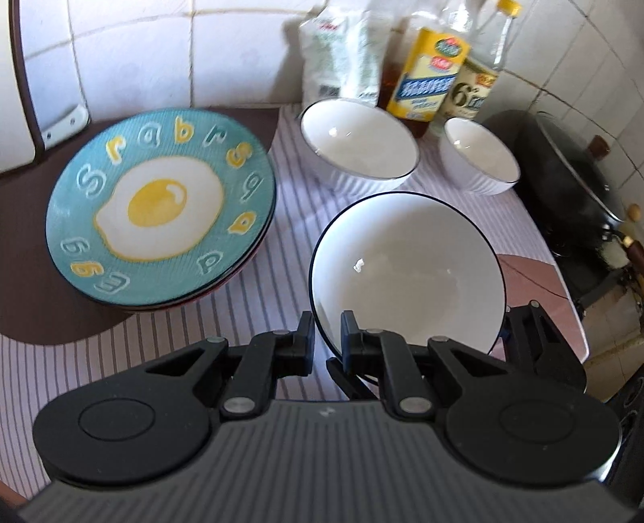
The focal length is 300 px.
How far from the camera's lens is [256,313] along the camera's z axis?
0.738 ft

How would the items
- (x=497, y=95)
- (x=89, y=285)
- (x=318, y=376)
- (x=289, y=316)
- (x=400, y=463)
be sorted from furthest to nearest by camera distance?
(x=497, y=95)
(x=289, y=316)
(x=318, y=376)
(x=89, y=285)
(x=400, y=463)

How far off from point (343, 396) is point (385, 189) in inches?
6.97

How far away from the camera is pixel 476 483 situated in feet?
0.116

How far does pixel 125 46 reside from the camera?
229 mm

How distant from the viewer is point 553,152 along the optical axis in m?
0.331

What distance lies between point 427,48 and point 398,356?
1.103ft

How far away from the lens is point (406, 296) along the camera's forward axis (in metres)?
0.197

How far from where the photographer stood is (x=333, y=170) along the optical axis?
9.77 inches

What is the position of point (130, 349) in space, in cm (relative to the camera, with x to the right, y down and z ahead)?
(-14.5, 7.6, 18.4)

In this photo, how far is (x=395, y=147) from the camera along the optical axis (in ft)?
0.975

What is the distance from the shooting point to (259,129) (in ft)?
1.100

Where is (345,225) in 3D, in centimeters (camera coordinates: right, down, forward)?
(1.3, -1.4, 17.5)

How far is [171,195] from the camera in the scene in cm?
23.2

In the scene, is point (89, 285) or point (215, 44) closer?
point (89, 285)

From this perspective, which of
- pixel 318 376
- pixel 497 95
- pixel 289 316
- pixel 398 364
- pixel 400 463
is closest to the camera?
pixel 400 463

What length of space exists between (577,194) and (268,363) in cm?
46.7

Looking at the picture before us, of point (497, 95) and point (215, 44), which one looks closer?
point (215, 44)

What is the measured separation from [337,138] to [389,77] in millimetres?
141

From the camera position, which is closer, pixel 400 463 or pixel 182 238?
pixel 400 463

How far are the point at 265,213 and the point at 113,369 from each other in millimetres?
169

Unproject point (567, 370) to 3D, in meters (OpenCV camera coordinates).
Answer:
(0.150, 0.074, 0.127)

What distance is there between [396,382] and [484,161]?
0.390 m
